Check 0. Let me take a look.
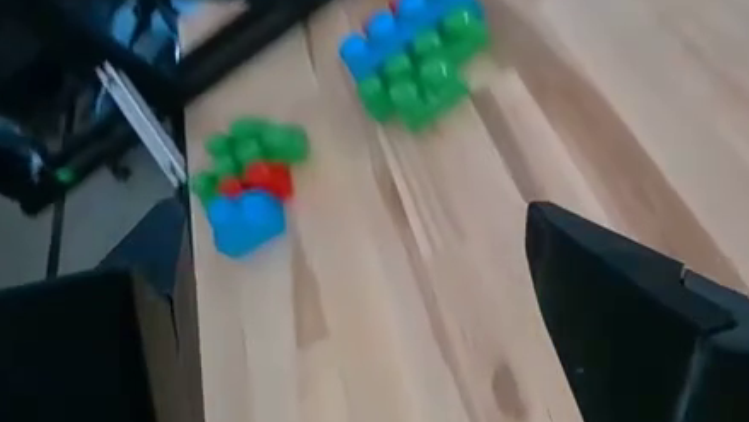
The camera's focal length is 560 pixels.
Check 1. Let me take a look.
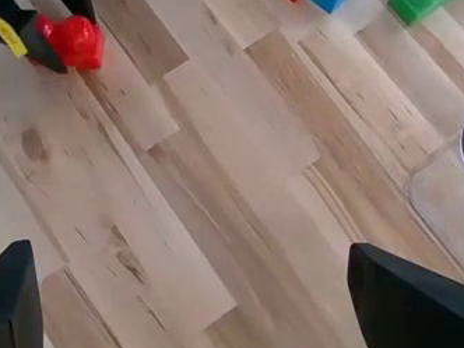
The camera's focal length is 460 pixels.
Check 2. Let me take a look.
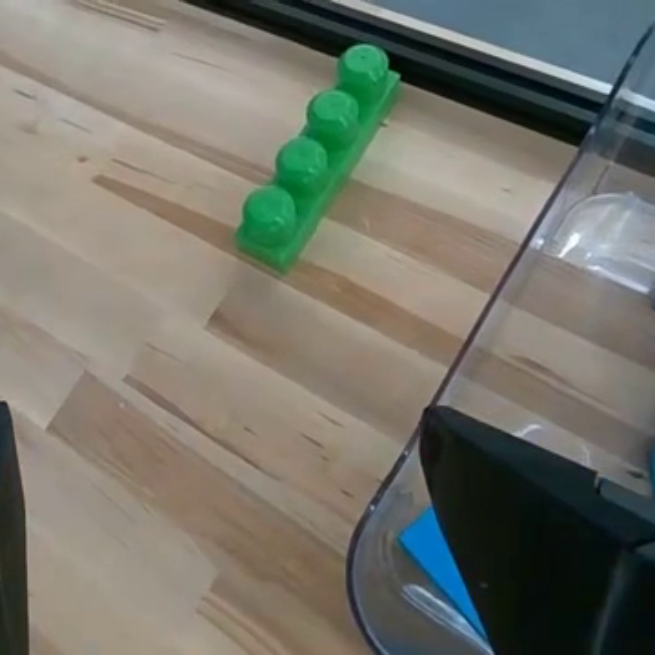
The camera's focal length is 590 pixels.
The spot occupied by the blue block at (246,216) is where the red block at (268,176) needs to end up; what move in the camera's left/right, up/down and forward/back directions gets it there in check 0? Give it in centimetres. Left by 1.6 centimetres, then down by 3.3 centimetres, then back by 2.0 centimetres.
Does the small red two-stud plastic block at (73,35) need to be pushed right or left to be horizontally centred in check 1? Right.
